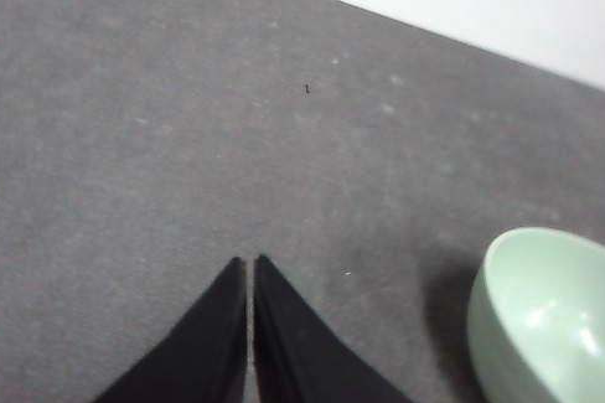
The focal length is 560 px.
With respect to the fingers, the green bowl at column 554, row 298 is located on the right.
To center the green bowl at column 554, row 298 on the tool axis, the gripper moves 16.1 cm right and 11.5 cm down.
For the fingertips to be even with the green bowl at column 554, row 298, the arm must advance 14.8 cm.
